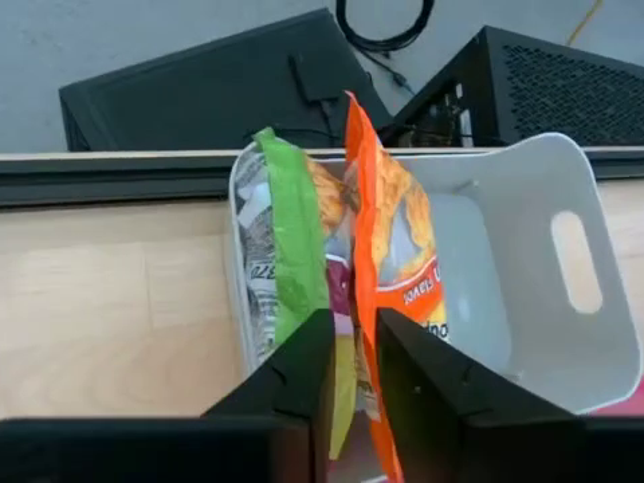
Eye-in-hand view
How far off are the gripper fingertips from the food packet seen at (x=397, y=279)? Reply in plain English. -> Distance from the claw tips to the food packet seen at (x=397, y=279) is estimated at 2.1 centimeters.
